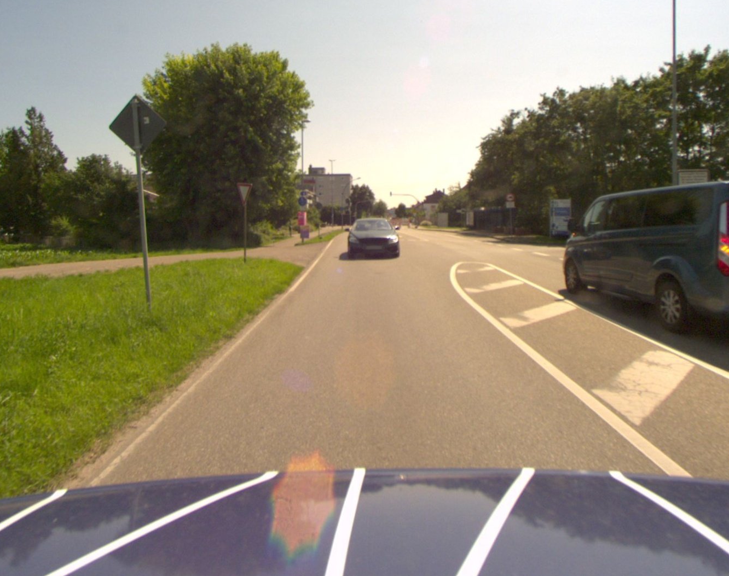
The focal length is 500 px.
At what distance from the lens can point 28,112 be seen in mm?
47497

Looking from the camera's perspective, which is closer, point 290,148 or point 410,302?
point 410,302

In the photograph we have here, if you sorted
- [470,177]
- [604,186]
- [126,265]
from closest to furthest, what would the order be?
1. [126,265]
2. [604,186]
3. [470,177]

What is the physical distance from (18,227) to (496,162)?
161 feet

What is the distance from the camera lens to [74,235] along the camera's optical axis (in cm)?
4688

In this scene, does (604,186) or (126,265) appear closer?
(126,265)

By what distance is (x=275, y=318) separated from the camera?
27.7 feet

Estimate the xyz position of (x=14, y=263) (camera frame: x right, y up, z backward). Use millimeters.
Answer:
(-14004, 1018, -19824)

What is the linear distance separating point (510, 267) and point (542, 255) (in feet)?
19.3

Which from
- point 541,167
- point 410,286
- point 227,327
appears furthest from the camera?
point 541,167

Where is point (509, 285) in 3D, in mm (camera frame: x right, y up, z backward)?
(3421, 98, -11923)

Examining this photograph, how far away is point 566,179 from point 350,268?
2242 cm

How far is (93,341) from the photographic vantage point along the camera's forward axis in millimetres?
5794

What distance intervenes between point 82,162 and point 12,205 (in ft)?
33.9

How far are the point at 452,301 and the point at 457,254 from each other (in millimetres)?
11645

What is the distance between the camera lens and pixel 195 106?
31.4 m

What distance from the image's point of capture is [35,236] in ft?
158

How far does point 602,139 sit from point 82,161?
41.0 meters

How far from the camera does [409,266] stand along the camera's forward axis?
16.0m

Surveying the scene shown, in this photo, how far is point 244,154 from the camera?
34.1m

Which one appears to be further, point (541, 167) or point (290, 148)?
point (541, 167)

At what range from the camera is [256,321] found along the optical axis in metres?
8.05

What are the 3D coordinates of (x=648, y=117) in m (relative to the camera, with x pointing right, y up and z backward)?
(16.88, 10.10, -28.67)
